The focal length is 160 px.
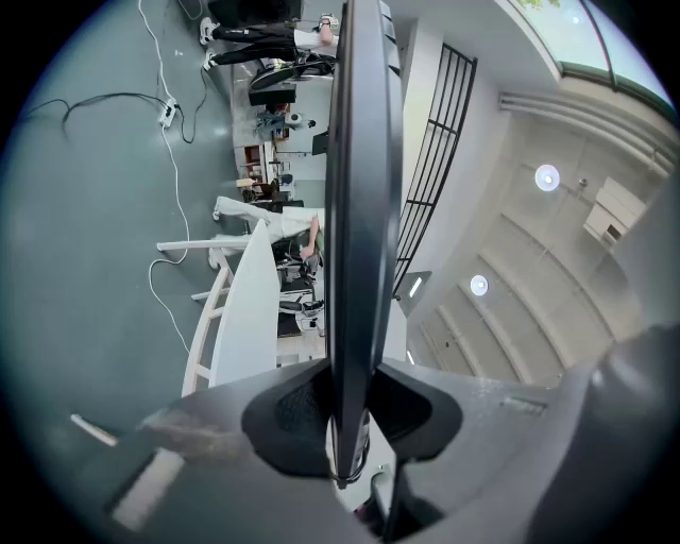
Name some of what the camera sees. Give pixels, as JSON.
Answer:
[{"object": "keyboard", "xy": [356, 214]}]

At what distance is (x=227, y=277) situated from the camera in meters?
0.935

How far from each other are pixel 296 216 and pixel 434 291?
5.402 m

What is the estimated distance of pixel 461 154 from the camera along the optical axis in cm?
223.3

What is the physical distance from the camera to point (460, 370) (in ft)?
15.360

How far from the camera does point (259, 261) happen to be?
0.784 metres

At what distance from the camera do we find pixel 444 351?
5.507m

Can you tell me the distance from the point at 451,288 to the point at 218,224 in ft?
21.939

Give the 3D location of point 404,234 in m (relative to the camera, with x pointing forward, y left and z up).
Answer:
(3.435, -1.346, 0.954)

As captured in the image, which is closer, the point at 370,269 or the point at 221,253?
the point at 370,269

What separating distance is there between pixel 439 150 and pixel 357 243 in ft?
11.554

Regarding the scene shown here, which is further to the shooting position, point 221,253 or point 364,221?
point 221,253

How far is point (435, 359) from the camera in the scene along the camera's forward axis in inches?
232.65

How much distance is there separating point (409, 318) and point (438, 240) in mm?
3731

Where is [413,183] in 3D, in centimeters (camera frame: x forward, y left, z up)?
(262.4, -129.6, 175.2)

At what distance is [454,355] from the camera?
16.570ft

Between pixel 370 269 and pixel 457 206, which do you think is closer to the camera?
pixel 370 269

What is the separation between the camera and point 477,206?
10.069 ft
